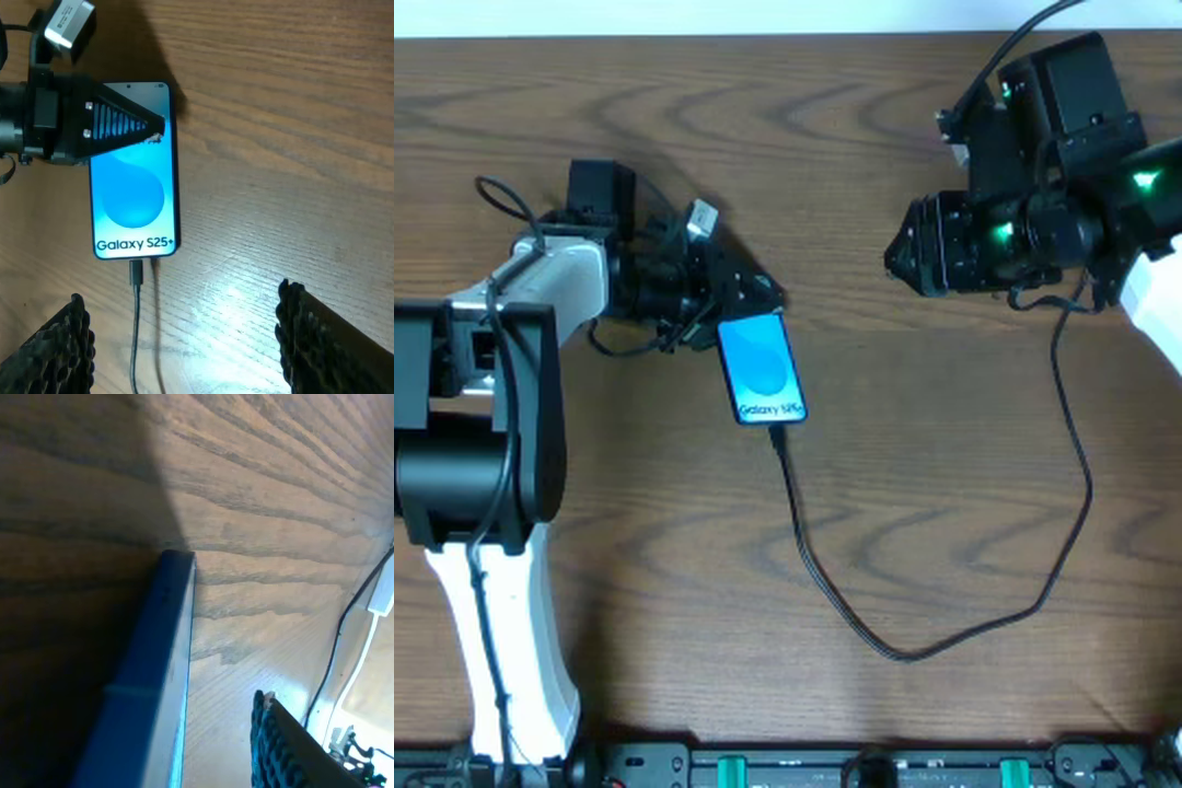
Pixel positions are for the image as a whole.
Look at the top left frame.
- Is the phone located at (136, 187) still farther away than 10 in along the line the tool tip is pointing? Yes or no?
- no
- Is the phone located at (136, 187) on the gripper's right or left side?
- Hmm, left.
